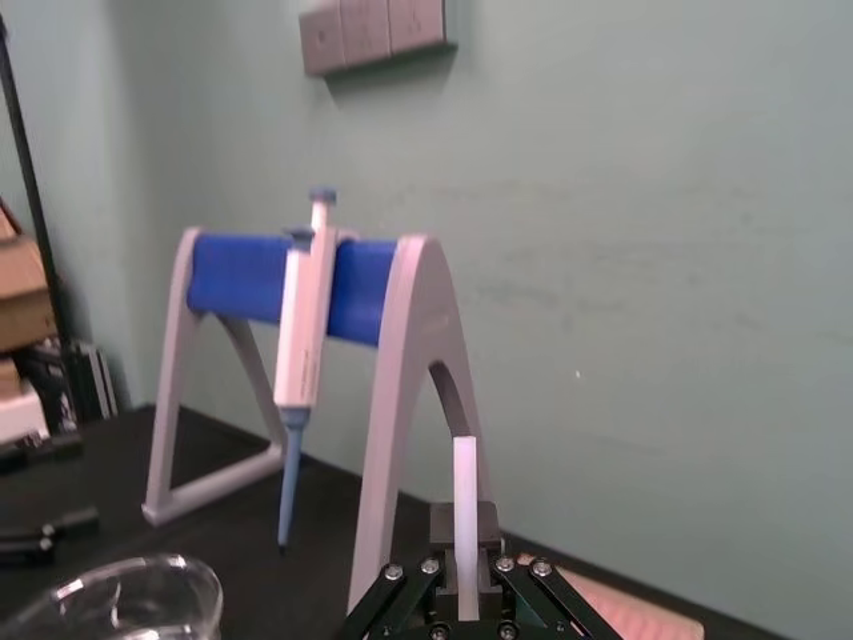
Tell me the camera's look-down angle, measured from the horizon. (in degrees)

14

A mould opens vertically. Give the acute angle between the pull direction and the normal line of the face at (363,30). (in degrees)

90

